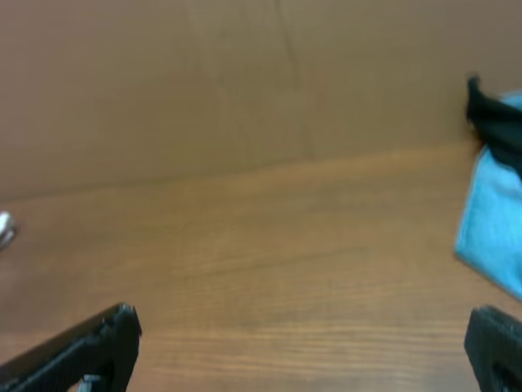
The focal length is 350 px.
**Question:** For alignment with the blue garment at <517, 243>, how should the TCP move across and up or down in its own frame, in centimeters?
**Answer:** right 23.4; down 13.8

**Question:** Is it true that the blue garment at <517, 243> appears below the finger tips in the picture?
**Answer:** no

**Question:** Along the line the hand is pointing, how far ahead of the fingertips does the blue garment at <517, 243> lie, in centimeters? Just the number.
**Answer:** 25.9

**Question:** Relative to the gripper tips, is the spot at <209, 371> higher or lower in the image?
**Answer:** lower

